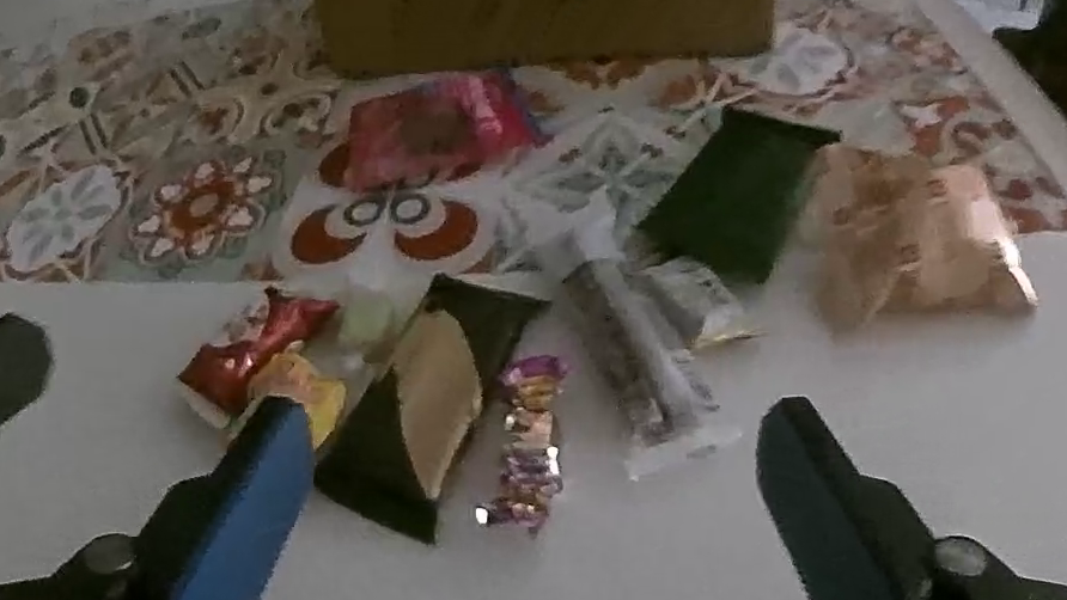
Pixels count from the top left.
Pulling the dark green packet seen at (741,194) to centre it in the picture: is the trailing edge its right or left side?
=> right
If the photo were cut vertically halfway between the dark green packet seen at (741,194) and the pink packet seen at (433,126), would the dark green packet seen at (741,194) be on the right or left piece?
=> right
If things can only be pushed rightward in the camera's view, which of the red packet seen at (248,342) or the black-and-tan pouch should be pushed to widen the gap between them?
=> the black-and-tan pouch
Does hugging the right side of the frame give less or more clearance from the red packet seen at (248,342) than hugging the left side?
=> more
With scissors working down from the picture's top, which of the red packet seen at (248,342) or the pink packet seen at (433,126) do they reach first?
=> the pink packet
